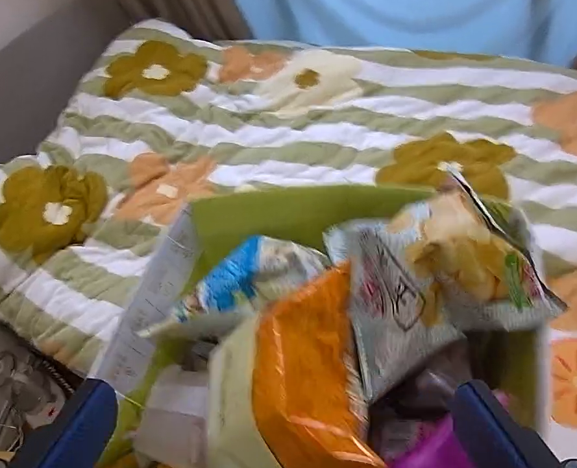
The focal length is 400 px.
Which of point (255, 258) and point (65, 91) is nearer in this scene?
point (255, 258)

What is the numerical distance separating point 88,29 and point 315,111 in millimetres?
870

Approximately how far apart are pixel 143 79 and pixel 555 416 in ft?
3.731

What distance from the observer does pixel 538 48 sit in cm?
107.4

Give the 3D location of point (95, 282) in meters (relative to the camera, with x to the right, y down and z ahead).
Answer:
(-0.346, 0.083, 0.651)

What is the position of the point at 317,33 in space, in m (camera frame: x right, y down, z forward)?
(0.109, -0.738, 1.326)

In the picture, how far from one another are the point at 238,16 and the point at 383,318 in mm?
1389

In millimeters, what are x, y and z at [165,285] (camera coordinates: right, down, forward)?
(-91, 37, 284)

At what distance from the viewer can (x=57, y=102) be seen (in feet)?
3.311

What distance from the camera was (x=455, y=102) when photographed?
83.7 cm

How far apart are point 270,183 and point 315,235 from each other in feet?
1.637

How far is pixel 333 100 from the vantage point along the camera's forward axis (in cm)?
92.1

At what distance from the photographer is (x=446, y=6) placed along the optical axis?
1.096 metres

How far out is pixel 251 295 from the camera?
0.223 metres

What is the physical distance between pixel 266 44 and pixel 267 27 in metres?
0.275

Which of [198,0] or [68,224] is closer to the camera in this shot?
[68,224]

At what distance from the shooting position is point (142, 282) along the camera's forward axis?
10.37 inches

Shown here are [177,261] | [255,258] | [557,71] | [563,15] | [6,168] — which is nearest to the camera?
[255,258]

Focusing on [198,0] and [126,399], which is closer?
[126,399]

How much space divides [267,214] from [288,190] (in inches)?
0.93

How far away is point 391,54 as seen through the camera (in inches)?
38.87

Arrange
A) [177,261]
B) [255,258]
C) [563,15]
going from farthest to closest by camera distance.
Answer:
[563,15] → [177,261] → [255,258]

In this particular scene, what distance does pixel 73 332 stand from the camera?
1.922ft
